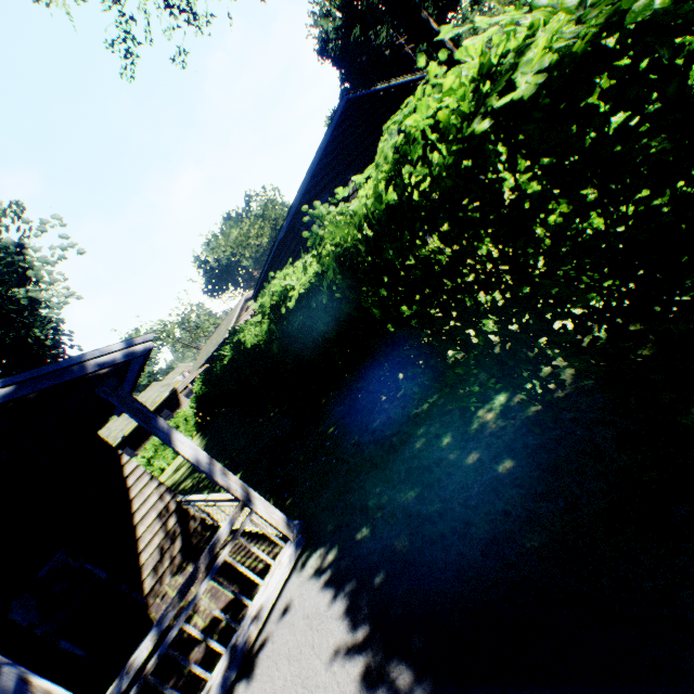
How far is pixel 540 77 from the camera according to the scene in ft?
4.71

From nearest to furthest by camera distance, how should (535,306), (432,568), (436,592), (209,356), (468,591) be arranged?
(535,306), (468,591), (436,592), (432,568), (209,356)

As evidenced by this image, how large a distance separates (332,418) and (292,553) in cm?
360

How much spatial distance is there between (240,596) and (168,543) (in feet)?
16.2

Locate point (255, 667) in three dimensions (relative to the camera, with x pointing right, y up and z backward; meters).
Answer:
(-1.08, -3.77, -4.08)

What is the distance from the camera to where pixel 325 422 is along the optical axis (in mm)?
8391

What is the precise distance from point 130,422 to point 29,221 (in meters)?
22.4

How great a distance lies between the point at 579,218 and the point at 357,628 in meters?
4.00

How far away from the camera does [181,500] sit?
8281 millimetres

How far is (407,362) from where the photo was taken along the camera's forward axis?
15.2 ft

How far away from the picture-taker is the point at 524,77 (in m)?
1.52

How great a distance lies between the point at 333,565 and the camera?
14.4 feet

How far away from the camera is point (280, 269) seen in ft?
64.6

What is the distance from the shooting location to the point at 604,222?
305 cm

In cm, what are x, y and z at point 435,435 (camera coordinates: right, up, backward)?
(122, -122, -479)

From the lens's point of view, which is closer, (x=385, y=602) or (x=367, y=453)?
(x=385, y=602)

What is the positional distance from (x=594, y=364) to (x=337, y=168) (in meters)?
14.2

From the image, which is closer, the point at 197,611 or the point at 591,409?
the point at 591,409

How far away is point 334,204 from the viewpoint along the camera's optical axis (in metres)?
14.3

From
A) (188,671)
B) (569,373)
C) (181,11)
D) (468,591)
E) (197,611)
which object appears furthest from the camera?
(181,11)

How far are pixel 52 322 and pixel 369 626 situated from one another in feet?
64.5

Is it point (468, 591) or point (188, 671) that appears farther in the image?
point (188, 671)

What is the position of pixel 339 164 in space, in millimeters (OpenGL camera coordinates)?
(-292, 7578, -14391)
